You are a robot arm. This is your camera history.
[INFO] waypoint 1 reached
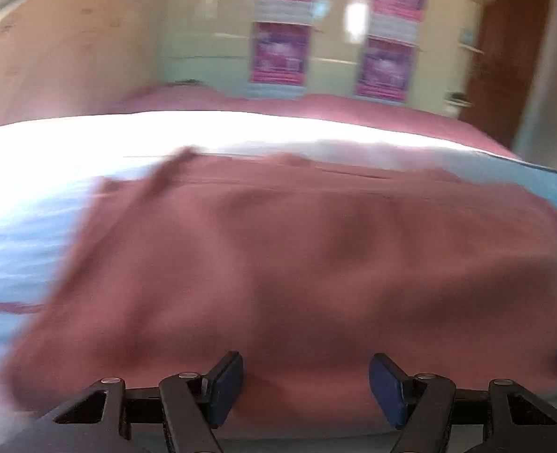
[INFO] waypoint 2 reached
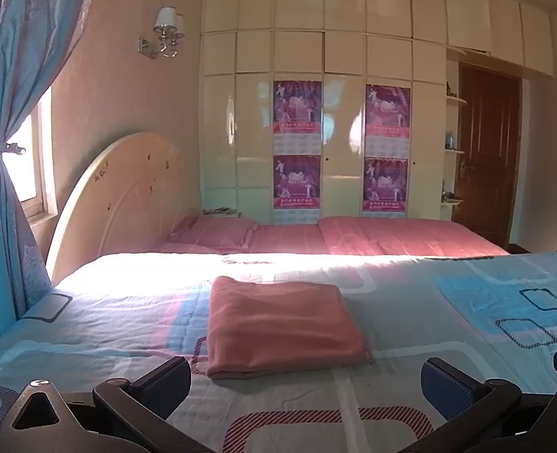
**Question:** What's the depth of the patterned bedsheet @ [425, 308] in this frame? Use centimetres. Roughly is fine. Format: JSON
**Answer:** {"estimate_cm": 65}

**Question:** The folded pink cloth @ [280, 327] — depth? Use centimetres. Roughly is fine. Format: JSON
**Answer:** {"estimate_cm": 54}

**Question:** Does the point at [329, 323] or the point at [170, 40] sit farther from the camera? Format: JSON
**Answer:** {"estimate": "point at [170, 40]"}

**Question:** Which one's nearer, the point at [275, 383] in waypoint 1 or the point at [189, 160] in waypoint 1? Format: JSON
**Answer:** {"estimate": "point at [275, 383] in waypoint 1"}

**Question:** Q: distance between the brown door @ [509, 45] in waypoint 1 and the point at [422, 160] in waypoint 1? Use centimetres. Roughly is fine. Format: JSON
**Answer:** {"estimate_cm": 316}

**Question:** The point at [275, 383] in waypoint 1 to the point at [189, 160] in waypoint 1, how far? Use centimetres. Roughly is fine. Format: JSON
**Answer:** {"estimate_cm": 24}

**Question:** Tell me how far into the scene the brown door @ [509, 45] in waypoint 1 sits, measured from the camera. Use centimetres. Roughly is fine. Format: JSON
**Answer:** {"estimate_cm": 240}

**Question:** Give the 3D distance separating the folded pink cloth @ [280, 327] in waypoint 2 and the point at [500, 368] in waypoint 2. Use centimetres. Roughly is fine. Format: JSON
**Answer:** {"estimate_cm": 36}

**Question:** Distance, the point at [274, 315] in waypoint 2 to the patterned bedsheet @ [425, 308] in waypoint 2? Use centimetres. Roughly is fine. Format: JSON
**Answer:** {"estimate_cm": 31}

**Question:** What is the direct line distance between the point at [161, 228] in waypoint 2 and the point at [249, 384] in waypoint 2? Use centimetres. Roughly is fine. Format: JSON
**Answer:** {"estimate_cm": 151}

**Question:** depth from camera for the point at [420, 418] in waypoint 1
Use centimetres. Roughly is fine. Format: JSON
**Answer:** {"estimate_cm": 7}

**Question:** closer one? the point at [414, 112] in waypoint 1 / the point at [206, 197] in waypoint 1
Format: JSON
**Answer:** {"estimate": "point at [206, 197] in waypoint 1"}

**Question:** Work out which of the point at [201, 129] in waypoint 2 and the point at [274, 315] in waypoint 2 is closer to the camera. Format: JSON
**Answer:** {"estimate": "point at [274, 315] in waypoint 2"}

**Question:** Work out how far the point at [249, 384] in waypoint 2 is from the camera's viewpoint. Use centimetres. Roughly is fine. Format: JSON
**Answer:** {"estimate_cm": 45}

